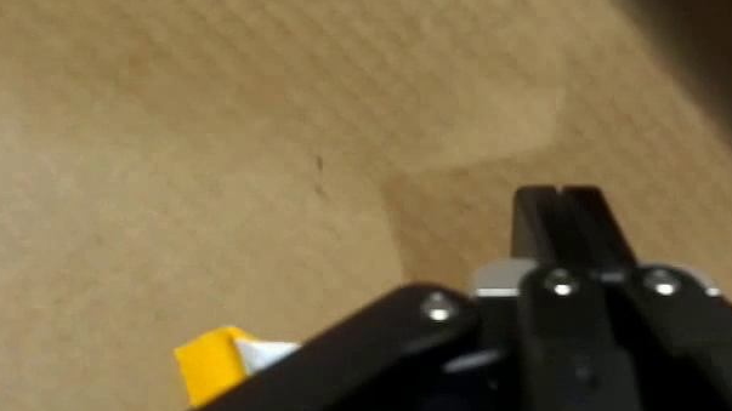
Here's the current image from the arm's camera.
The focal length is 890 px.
[request] Tell me how far it is between the surface at (66, 118) and the surface at (319, 143). I need it in meters.
[reply] 0.066 meters
[request] Guess how far the surface at (319, 143) is from the lens. I need it in meters.
[reply] 0.247 meters
[request] So how far away from us is the surface at (98, 330) in this picture in meters?
[reply] 0.255 meters
[request] Please determine whether the surface at (571, 392) is closer to the camera than the surface at (102, 224). True or false?
[reply] True
[request] What's the z-distance of the surface at (66, 118) from the camera in meters?
[reply] 0.233 meters
[request] Is the surface at (379, 24) nearer than 0.2 meters to the camera or not? True or false?
[reply] False
[request] How far does the surface at (215, 1) lie from the point of view of this shot in meters?
[reply] 0.229 meters
[request] Estimate the real-world distance between the surface at (571, 392) and the surface at (98, 330). I need it in meters.
[reply] 0.186 meters
